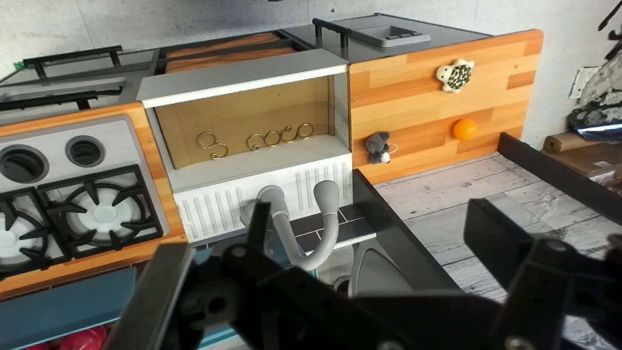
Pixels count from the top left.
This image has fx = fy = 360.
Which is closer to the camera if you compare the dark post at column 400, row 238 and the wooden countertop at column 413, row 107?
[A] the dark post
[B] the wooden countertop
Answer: A
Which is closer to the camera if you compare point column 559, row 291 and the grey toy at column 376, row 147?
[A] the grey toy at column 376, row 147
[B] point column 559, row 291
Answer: B
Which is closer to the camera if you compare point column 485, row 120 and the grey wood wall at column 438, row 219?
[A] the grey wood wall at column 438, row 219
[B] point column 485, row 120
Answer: A
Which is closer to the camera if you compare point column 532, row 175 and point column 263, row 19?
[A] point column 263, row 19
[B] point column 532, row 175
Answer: B
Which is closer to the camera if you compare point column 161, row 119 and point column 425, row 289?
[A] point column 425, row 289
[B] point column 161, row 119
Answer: A
